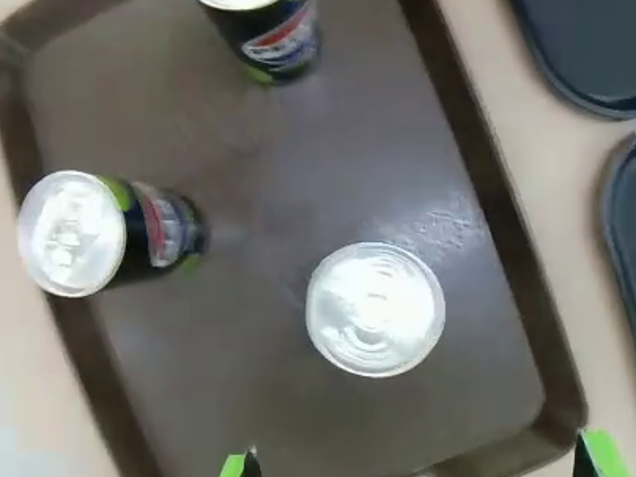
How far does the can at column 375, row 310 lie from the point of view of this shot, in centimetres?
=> 21.6
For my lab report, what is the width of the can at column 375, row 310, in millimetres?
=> 53
